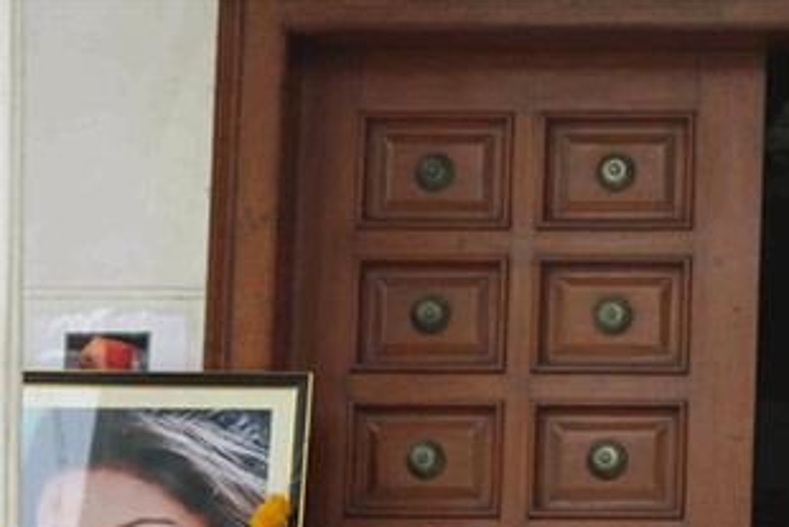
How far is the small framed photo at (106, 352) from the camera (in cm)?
1552.8
